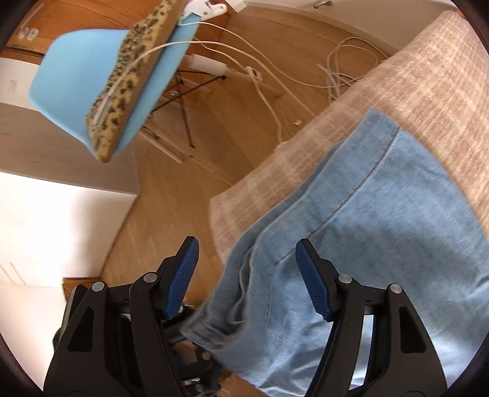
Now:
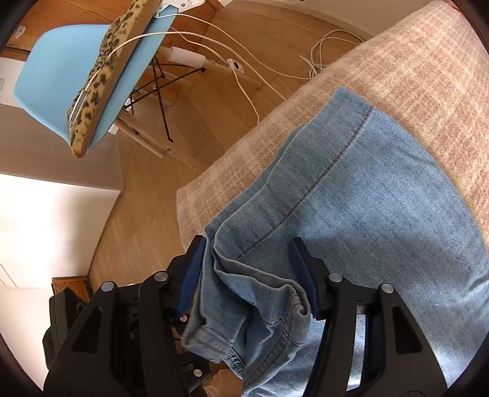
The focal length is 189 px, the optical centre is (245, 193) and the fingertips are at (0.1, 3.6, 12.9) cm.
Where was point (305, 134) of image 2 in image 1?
[343, 151]
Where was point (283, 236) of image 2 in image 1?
[320, 240]
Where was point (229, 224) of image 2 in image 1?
[271, 230]
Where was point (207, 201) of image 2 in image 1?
[246, 209]
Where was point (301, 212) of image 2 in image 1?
[338, 218]
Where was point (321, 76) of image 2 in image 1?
[350, 94]
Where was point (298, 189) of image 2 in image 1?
[336, 198]
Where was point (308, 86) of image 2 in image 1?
[339, 103]
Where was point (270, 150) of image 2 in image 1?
[308, 163]
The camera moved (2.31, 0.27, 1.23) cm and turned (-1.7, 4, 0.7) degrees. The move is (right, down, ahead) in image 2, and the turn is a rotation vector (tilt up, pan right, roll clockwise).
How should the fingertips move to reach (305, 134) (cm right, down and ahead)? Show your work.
Same point in image 1: (343, 151)
Lens distortion: too large to triangulate
Depth ≈ 11.3 cm
Right of the camera ≈ 3.9 cm
Down from the camera ≈ -3.8 cm
From the fingertips = (right, down, depth) − fingertips = (3.9, -3.8, 11.3) − (0.1, 3.6, 12.9) = (3.8, -7.4, -1.6) cm
Between the fingers? no
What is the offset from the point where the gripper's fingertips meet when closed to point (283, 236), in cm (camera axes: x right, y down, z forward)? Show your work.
Same point in image 1: (320, 240)
Lens distortion: too large to triangulate
Depth ≈ 11.6 cm
Right of the camera = (x − centre x) × depth ÷ focal length = (283 − 245) × 11.6 ÷ 189 = 2.3 cm
Down from the camera = (y − centre y) × depth ÷ focal length = (236 − 193) × 11.6 ÷ 189 = 2.6 cm
From the fingertips = (right, down, depth) − fingertips = (2.3, 2.6, 11.6) − (0.1, 3.6, 12.9) = (2.2, -1.0, -1.3) cm
Between the fingers? maybe
